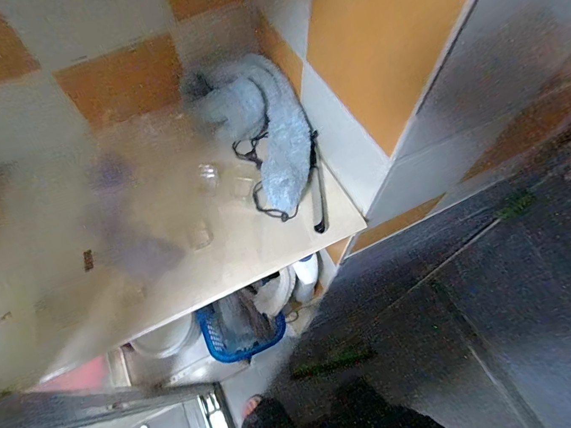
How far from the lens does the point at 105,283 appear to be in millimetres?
334

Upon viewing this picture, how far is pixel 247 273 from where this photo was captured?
343mm

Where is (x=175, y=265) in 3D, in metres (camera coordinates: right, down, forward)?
(-0.122, 0.057, 0.344)

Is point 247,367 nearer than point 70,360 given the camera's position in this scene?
No

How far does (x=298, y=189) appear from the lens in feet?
1.119

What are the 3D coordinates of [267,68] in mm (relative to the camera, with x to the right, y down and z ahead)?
(-23, -180, 398)

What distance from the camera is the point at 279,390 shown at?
4.068ft

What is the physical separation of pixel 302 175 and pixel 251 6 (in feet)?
0.726

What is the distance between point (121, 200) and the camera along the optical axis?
0.390 metres

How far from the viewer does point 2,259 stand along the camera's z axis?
35.0 centimetres

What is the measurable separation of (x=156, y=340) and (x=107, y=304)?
0.279 m

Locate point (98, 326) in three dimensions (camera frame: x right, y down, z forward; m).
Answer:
(-0.191, 0.115, 0.311)

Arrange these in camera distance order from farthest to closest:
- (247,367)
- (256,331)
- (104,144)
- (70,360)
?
(247,367)
(256,331)
(104,144)
(70,360)

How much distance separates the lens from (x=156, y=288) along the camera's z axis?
1.088 ft

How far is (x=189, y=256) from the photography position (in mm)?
348

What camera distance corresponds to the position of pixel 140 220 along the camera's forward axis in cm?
38.1

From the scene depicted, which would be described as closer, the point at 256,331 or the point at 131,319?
the point at 131,319

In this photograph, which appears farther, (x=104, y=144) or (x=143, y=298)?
(x=104, y=144)

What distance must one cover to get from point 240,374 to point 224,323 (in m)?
0.714

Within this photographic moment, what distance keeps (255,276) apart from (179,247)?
3.62 inches

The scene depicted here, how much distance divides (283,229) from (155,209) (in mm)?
163

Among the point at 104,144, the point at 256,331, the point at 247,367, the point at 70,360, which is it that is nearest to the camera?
the point at 70,360

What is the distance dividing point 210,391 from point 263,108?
1.131 metres
